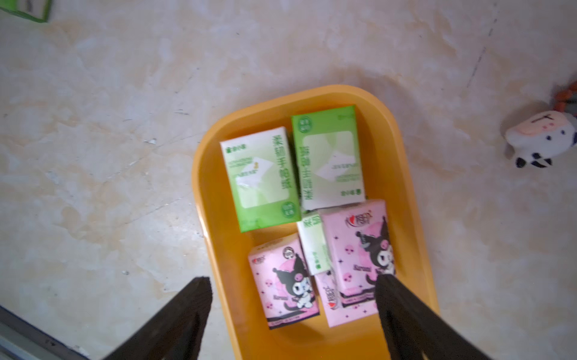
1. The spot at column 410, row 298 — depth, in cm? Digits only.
7.9
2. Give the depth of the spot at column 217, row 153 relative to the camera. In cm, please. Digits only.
16.8
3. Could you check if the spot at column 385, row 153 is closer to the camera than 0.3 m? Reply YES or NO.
YES
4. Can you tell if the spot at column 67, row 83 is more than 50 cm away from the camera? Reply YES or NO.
NO
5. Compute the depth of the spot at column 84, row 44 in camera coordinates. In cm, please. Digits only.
22.0
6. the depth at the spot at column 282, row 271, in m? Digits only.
0.193
